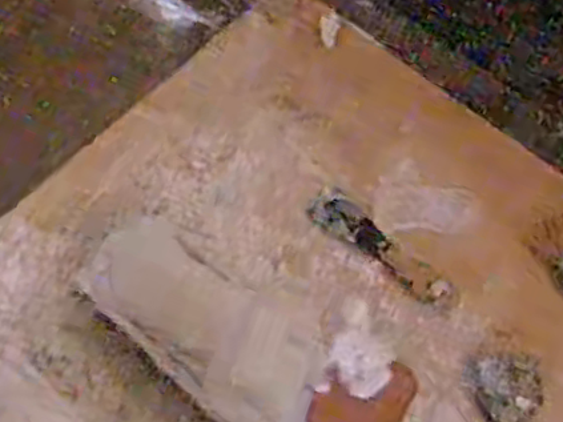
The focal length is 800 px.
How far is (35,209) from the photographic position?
853 mm

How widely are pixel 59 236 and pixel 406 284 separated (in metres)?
0.36

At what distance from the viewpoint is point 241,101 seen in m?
0.95

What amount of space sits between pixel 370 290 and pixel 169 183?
249 millimetres

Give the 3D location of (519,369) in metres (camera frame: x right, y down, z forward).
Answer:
(0.234, 0.156, 0.793)

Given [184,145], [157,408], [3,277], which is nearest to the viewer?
[157,408]

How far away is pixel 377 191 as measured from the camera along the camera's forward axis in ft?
2.95

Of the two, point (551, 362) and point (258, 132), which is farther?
point (258, 132)

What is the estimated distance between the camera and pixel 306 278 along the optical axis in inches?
32.07

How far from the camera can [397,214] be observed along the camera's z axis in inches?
35.37

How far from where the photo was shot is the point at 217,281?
0.81 meters

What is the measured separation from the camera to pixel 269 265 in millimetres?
827

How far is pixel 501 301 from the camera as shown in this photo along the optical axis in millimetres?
852

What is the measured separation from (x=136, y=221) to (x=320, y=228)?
0.19 m

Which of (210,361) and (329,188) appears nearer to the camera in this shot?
(210,361)

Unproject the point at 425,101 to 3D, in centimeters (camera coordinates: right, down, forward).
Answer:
(16.3, -12.4, 91.1)

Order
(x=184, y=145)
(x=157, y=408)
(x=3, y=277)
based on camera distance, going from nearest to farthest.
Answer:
(x=157, y=408) < (x=3, y=277) < (x=184, y=145)

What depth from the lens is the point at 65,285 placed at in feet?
2.64

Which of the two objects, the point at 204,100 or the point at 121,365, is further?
the point at 204,100

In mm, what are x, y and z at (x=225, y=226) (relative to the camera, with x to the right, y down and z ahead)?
(-60, 17, 856)

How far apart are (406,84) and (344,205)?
6.76 inches

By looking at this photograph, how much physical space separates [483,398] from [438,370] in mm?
50

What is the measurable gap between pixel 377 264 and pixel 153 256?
0.756 feet
